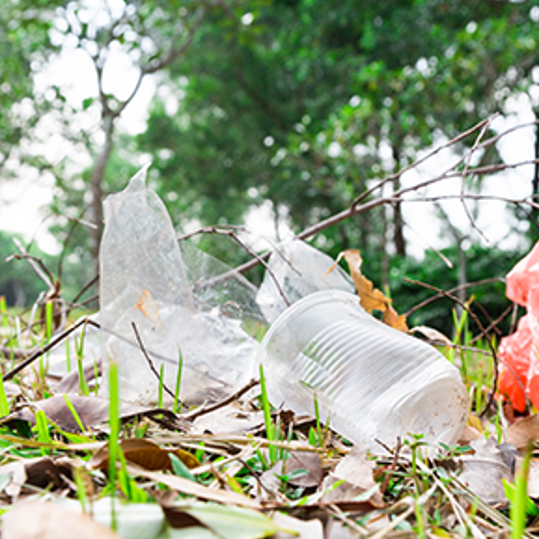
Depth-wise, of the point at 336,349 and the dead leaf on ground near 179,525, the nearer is the dead leaf on ground near 179,525.
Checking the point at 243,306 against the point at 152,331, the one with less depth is the point at 152,331.
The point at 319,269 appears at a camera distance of eighteen inches.
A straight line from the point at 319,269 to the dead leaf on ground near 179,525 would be eleven inches long.
